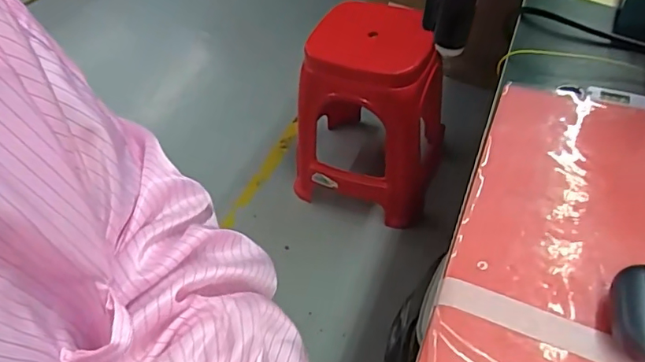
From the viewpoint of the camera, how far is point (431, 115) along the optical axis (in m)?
1.395

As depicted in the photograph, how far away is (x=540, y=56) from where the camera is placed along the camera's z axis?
470 mm

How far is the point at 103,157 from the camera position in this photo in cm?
24.2

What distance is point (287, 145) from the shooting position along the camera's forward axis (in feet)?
5.048

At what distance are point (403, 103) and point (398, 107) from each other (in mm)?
13

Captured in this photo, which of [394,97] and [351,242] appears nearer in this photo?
[394,97]

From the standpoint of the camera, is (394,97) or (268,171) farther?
(268,171)

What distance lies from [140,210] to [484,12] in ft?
4.129

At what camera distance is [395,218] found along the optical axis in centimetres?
131.3

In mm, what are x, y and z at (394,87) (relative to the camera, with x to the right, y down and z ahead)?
(150, -195, 1048)

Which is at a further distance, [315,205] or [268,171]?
[268,171]

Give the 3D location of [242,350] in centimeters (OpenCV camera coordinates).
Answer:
(-3.3, 7.0, 21.1)

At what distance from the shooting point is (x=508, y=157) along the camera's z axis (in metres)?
0.384

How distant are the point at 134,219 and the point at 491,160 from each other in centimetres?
25.5

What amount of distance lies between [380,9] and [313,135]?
343 millimetres

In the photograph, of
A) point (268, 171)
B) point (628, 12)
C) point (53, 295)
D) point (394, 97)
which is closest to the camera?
point (53, 295)

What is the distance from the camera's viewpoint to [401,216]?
131.1 cm

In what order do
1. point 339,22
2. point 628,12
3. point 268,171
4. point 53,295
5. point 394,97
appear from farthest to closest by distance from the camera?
1. point 268,171
2. point 339,22
3. point 394,97
4. point 628,12
5. point 53,295

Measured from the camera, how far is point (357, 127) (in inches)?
63.22

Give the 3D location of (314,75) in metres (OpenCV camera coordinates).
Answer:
(-0.018, -0.239, 1.145)

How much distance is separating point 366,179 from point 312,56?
1.066 feet

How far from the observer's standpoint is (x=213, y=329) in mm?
221

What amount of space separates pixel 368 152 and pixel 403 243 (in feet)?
1.285
